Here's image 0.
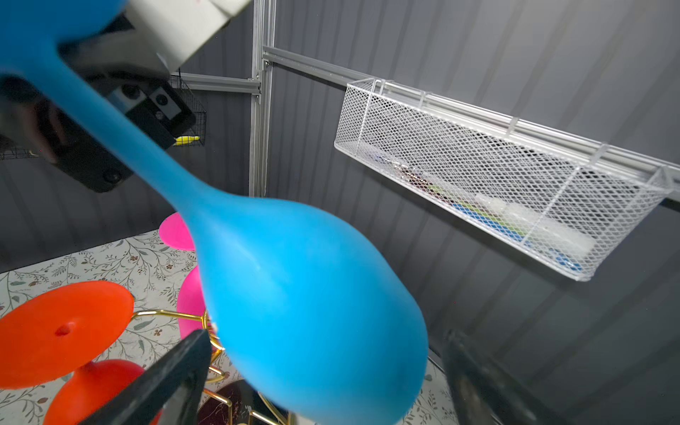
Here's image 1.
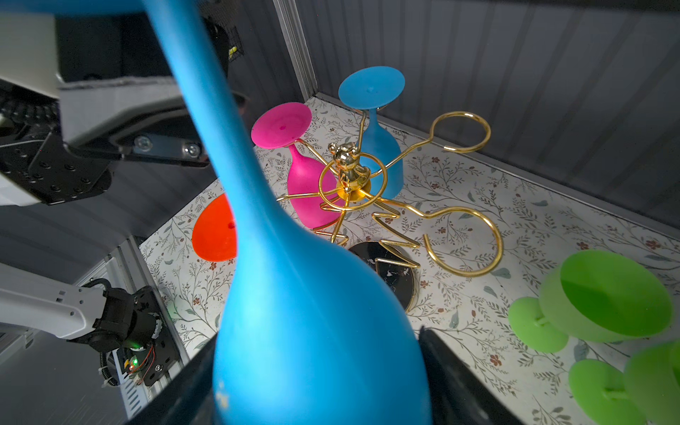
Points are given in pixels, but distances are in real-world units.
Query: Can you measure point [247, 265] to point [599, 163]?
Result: 63.2 cm
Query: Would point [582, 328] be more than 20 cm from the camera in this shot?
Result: Yes
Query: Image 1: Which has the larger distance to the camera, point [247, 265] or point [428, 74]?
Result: Point [428, 74]
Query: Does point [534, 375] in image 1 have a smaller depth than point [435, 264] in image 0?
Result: Yes
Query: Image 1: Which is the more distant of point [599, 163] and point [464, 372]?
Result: Point [599, 163]
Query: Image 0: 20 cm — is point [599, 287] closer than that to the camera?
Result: No
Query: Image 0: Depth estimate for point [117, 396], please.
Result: 6.3 cm
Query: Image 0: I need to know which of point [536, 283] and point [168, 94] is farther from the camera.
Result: Point [536, 283]
